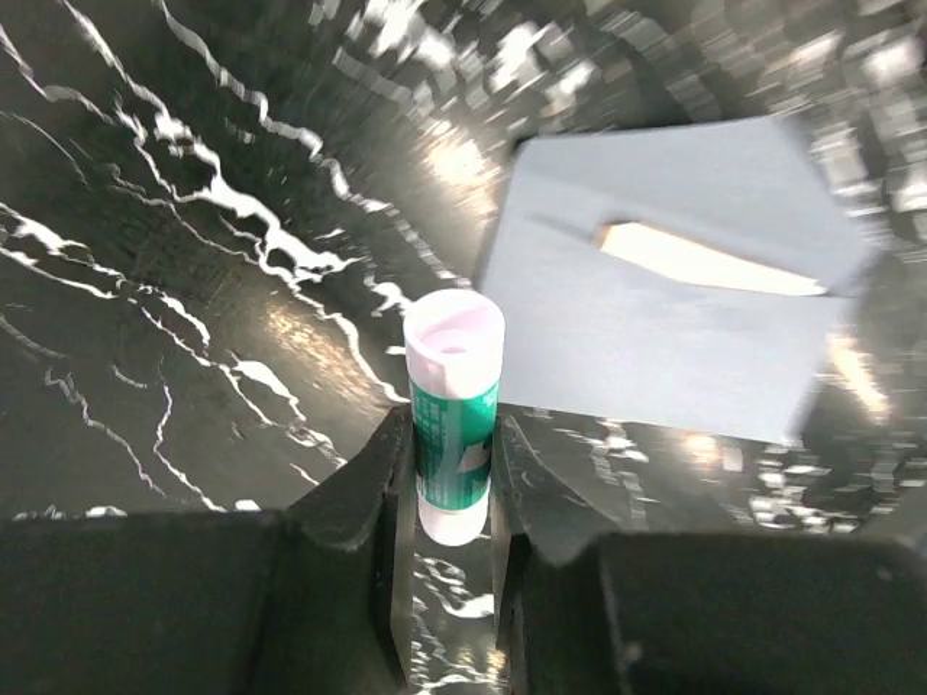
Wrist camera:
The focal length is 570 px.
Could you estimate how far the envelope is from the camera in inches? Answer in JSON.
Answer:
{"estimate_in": 11.2}
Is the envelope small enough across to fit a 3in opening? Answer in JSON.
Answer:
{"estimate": false}
